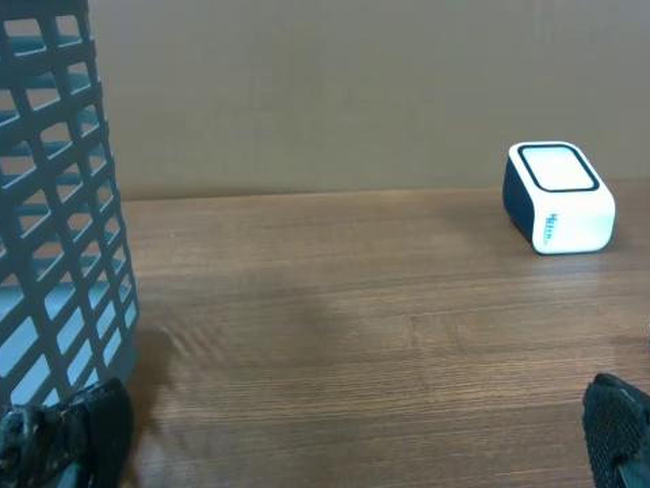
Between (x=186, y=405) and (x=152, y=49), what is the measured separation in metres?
0.432

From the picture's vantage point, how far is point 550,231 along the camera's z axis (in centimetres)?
43.5

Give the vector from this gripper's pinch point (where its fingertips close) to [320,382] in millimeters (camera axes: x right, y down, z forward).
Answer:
(-10, 67, 227)

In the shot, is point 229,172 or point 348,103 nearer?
point 348,103

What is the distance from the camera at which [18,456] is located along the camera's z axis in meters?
0.069

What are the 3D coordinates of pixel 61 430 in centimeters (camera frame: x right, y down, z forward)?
(-4.4, 3.1, 7.7)

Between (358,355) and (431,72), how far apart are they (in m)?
0.385

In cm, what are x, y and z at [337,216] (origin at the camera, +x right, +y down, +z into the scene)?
(1.8, -3.5, 55.9)

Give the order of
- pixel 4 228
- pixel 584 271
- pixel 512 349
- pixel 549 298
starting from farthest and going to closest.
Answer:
1. pixel 584 271
2. pixel 549 298
3. pixel 512 349
4. pixel 4 228

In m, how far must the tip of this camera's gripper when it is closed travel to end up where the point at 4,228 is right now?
0.175

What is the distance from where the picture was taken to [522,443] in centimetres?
26.5

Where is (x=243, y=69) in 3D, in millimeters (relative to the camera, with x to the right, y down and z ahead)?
(-100, -216, 554)

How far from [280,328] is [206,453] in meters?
0.120

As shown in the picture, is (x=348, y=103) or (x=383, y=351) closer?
(x=383, y=351)

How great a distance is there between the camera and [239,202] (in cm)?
61.2

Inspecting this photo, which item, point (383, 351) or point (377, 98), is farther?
point (377, 98)

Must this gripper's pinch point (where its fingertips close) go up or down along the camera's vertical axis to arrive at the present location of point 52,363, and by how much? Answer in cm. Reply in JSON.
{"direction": "down", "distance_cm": 2.6}

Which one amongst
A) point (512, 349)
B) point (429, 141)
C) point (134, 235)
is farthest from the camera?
point (429, 141)

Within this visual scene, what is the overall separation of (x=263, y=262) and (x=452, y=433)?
267mm

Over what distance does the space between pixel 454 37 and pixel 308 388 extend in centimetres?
45.0

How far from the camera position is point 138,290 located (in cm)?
43.9

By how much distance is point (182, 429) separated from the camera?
0.296 m

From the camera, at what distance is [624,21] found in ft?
1.685

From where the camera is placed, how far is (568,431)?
269mm

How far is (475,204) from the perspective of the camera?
0.571 m

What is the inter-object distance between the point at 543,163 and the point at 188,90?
43.9 cm

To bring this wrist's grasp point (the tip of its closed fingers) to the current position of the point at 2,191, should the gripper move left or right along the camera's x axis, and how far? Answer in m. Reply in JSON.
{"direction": "left", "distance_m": 0.139}
